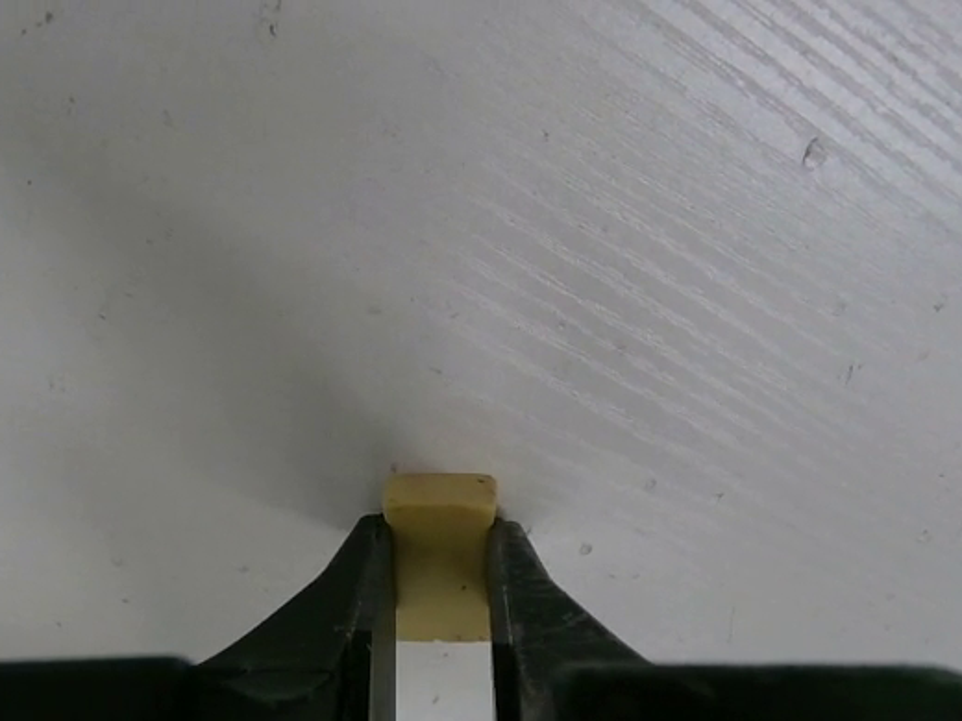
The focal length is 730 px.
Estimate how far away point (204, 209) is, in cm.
11.9
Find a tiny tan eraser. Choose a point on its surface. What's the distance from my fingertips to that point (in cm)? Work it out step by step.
Where the fingertips would meet: at (454, 533), depth ≈ 14.9 cm
Tiny tan eraser: at (443, 516), depth ≈ 13.6 cm
Ahead = object depth − fingertip depth = 13.6 − 14.9 = -1.3 cm
Right of the fingertips ≈ -0.2 cm
Down from the fingertips ≈ -0.4 cm
Straight-line distance = √(ahead² + right² + down²) = √((-1.3)² + (-0.2)² + (-0.4)²) = 1.4 cm
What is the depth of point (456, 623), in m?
0.147
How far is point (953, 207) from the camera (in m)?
0.120
